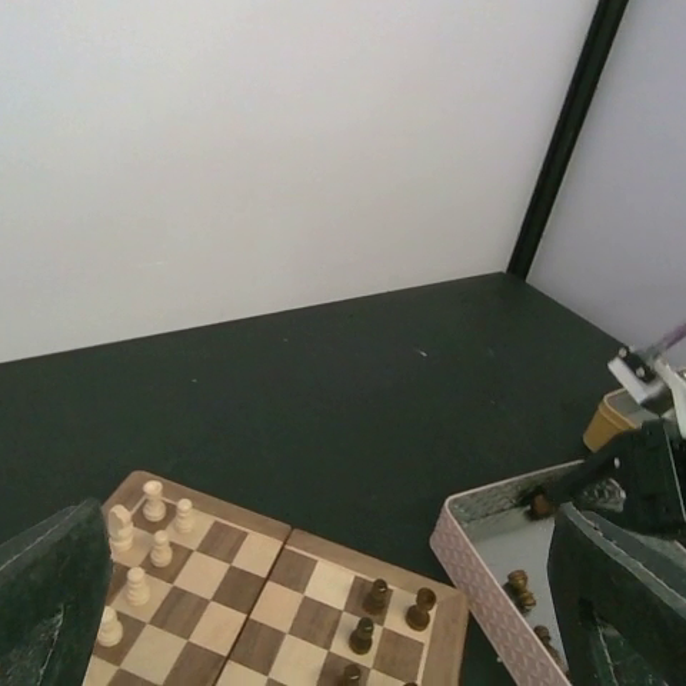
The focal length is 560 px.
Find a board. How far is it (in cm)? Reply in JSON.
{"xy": [292, 643], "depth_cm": 37.0}
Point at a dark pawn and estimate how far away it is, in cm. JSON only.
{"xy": [362, 636], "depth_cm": 36.1}
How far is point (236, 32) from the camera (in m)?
0.56
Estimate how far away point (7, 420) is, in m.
0.54
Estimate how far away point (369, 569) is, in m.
0.42
